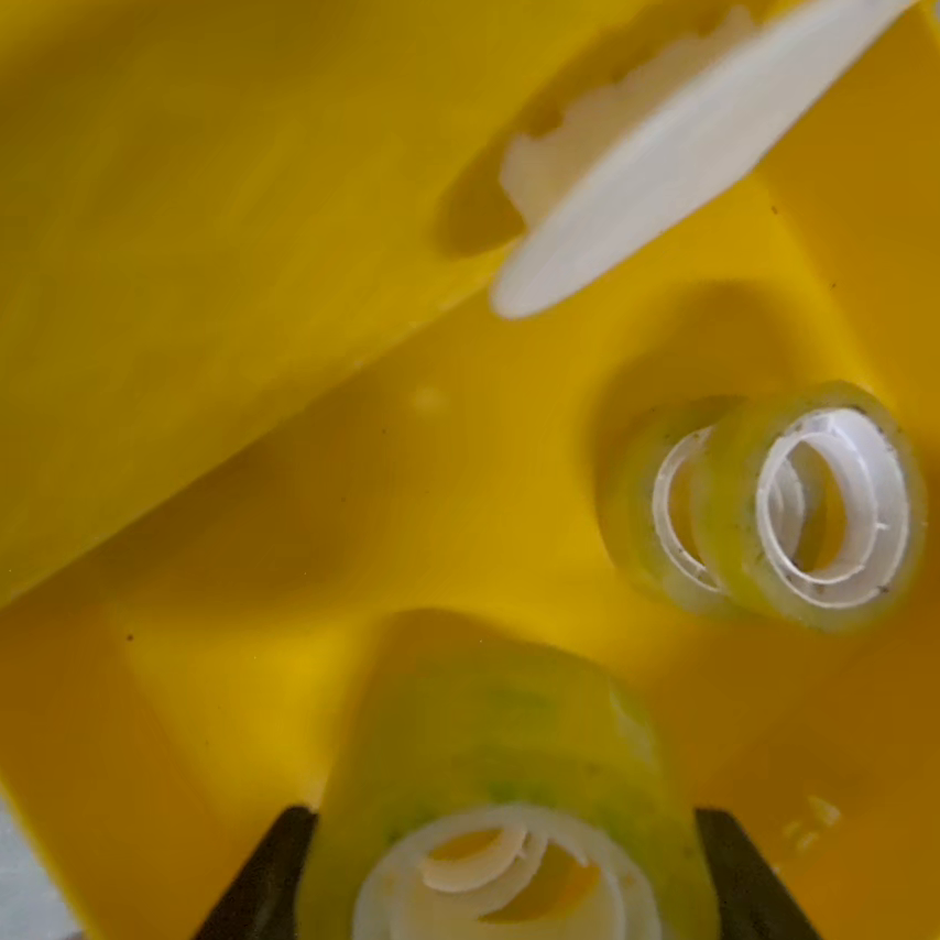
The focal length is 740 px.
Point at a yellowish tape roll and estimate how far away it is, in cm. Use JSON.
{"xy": [784, 570], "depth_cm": 15.1}
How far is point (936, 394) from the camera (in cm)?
17.8
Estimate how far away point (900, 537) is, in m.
0.15
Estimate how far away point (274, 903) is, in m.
0.07
